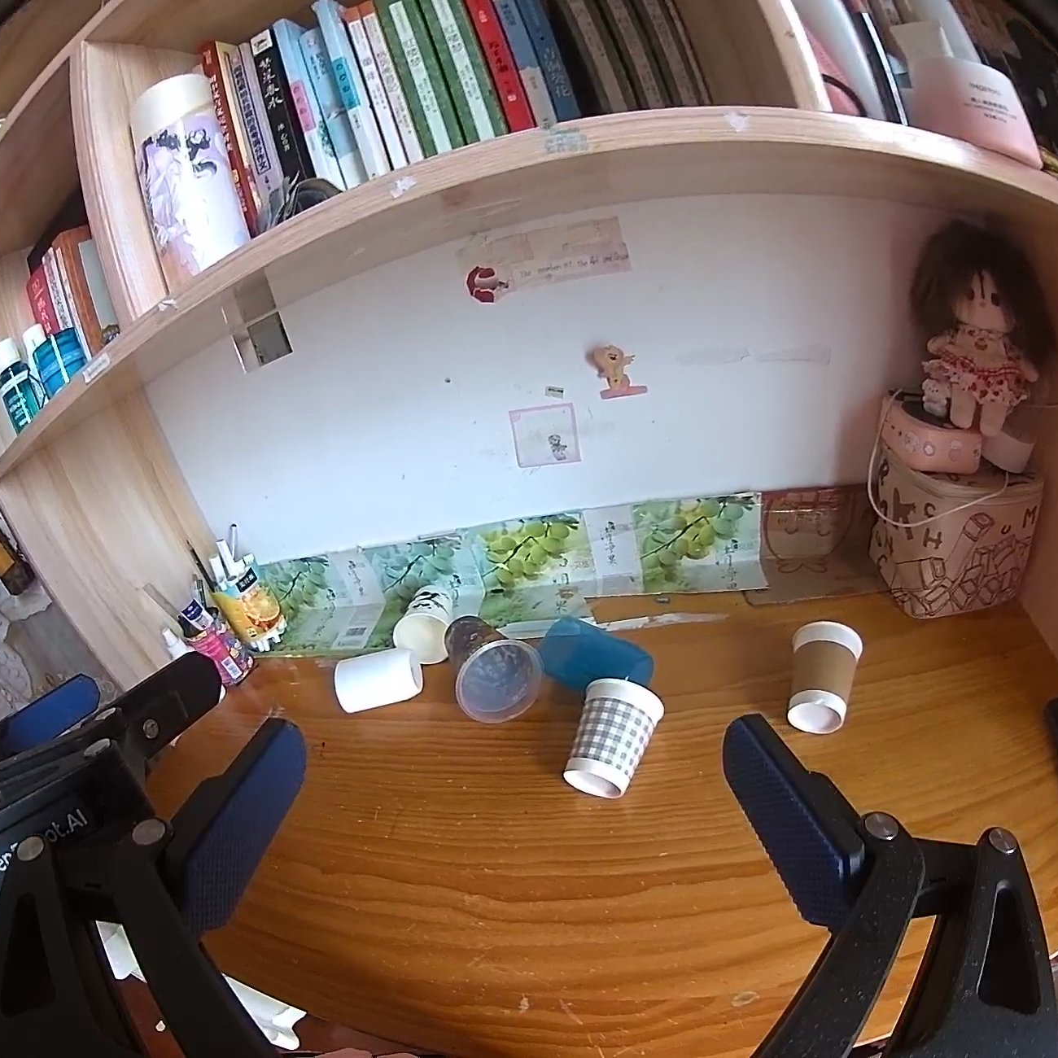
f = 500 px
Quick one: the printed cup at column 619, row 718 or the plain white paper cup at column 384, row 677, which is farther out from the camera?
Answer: the plain white paper cup
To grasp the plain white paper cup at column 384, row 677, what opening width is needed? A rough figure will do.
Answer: 0.06 meters
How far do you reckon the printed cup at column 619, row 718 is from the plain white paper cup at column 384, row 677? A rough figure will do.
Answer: 0.26 meters
